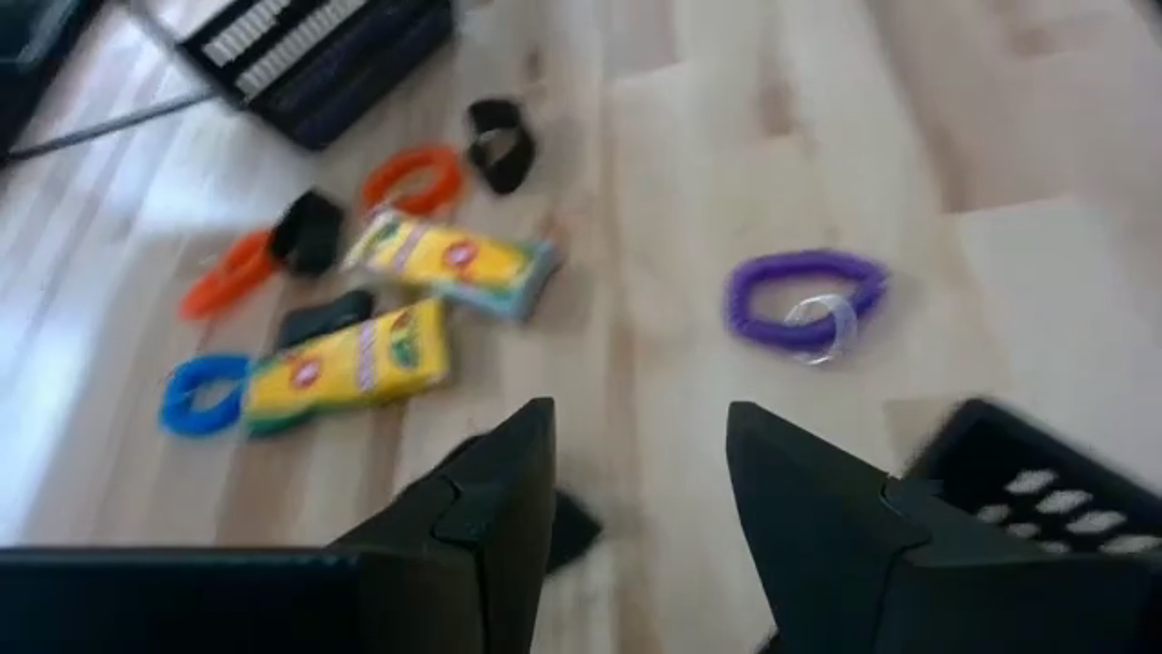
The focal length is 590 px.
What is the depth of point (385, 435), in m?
0.246
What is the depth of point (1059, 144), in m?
0.219
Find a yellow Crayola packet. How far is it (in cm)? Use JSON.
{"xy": [369, 364], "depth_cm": 24.3}
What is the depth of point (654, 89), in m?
0.295
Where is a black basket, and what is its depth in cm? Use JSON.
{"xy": [304, 60], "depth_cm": 31.1}
